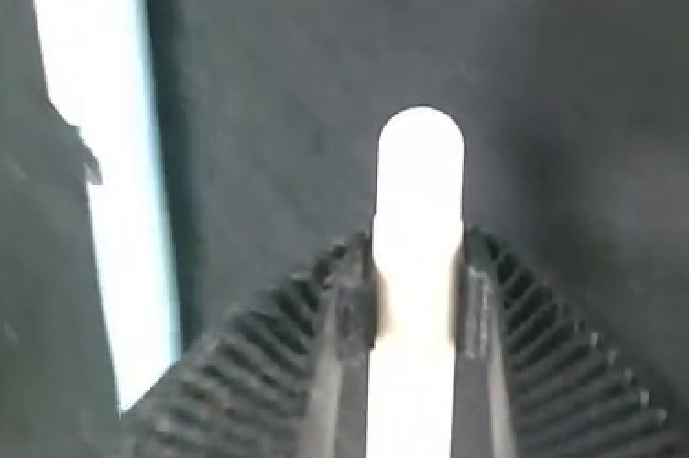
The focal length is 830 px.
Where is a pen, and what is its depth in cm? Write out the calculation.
Position in the image: (98, 85)
Endpoints: (43, 68), (151, 56)
Apparent size = √((151 - 43)² + (68 - 56)²) = 109 px
Actual size ≈ 1.8 cm
Distance from the camera = focal length × actual size / apparent size = 830 × 1.8 / 109 = 13.7 cm
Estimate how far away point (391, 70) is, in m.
0.140
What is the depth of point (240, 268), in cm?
15.9
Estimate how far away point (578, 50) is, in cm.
13.6
